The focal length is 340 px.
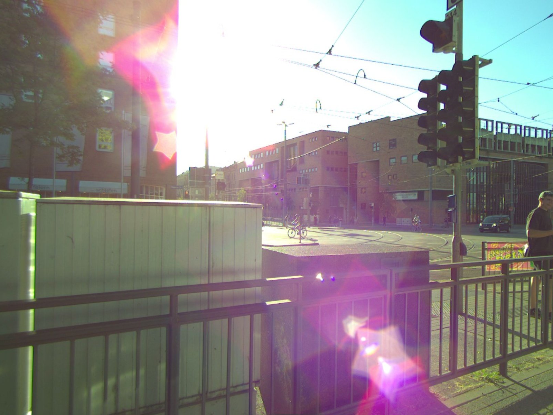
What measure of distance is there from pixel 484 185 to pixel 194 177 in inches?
2224

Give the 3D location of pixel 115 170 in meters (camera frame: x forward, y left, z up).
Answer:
(26.08, 12.04, 2.67)

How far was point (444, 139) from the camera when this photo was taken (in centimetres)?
500

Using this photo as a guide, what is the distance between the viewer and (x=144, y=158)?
74.2 ft

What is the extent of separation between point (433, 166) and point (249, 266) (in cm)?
616

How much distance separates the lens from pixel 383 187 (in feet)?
205

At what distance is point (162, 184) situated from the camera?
30106 millimetres

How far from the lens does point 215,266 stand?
961 cm

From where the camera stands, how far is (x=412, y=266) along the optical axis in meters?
9.97

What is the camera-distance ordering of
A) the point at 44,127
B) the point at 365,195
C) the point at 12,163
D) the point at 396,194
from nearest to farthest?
the point at 44,127, the point at 12,163, the point at 396,194, the point at 365,195

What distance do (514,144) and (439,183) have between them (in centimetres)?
2382

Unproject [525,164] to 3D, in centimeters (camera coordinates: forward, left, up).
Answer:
(6524, -4908, 821)

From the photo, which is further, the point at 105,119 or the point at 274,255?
the point at 105,119

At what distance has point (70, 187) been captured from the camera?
24.6 m

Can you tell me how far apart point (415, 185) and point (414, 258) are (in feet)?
185

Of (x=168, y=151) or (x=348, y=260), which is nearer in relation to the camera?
(x=348, y=260)

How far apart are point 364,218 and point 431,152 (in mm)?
70041

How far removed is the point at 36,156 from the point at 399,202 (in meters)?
58.7

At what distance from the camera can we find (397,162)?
2622 inches

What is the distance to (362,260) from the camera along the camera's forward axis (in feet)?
36.6

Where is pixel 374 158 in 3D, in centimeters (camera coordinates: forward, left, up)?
(7273, -2125, 1007)

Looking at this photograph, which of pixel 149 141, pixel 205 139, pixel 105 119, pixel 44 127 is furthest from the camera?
pixel 205 139

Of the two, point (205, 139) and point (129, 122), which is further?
point (205, 139)
